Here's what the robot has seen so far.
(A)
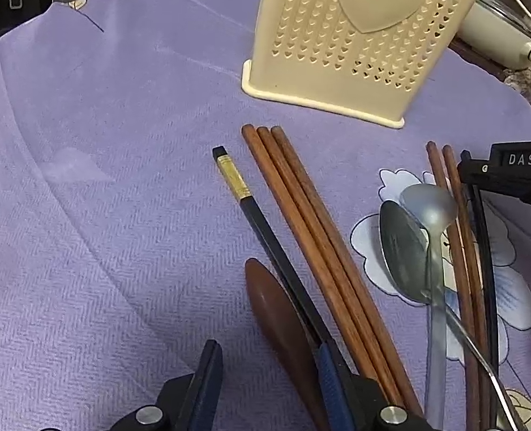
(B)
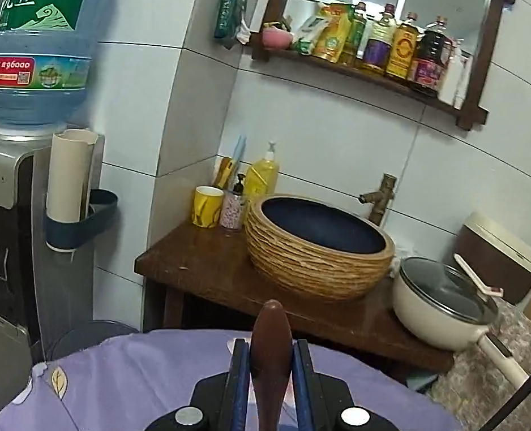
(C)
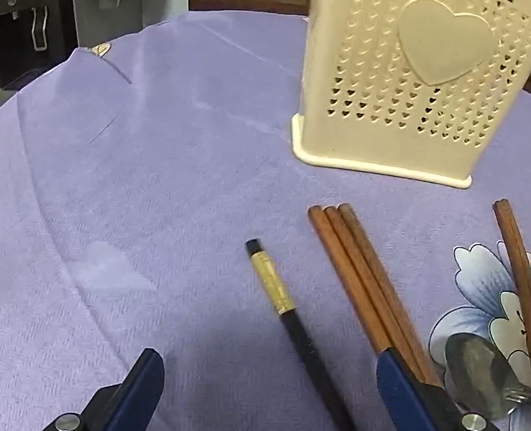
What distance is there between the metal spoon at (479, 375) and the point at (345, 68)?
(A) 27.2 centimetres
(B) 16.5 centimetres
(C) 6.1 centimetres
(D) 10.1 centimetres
(B) 16.5 centimetres

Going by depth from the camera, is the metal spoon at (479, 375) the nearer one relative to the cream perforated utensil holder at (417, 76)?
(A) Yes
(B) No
(A) Yes

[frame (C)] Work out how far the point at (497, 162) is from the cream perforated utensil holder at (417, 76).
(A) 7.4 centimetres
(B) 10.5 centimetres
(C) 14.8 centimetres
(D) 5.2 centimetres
(C) 14.8 centimetres

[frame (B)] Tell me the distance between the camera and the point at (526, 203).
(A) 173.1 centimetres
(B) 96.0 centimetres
(B) 96.0 centimetres

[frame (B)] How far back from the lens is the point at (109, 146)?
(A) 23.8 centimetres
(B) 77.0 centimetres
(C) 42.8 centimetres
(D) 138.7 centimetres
(B) 77.0 centimetres

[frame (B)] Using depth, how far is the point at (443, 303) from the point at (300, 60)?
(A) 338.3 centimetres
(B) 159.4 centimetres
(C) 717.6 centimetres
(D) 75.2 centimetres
(D) 75.2 centimetres

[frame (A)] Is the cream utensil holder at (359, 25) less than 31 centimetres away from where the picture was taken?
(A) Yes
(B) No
(A) Yes

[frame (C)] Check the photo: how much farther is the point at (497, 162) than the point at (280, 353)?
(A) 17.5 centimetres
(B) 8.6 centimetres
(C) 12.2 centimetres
(C) 12.2 centimetres

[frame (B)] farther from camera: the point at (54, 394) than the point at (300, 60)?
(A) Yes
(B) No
(B) No

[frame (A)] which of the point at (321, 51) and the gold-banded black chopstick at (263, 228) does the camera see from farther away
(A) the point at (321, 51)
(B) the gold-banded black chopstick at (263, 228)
(A) the point at (321, 51)

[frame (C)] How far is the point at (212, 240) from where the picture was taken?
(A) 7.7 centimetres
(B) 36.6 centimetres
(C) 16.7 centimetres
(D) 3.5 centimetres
(C) 16.7 centimetres

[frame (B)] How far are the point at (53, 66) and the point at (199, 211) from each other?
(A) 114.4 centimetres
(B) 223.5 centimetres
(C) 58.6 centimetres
(C) 58.6 centimetres

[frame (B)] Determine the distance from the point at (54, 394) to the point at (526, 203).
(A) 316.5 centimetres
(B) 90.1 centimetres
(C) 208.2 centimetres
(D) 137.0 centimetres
(D) 137.0 centimetres

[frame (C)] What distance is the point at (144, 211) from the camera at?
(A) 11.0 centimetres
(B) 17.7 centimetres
(B) 17.7 centimetres

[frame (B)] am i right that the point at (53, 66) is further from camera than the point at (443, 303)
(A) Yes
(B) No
(B) No

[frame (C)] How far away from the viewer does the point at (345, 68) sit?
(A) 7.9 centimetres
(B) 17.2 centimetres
(B) 17.2 centimetres

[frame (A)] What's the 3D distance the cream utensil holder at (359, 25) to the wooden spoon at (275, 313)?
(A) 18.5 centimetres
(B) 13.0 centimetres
(A) 18.5 centimetres

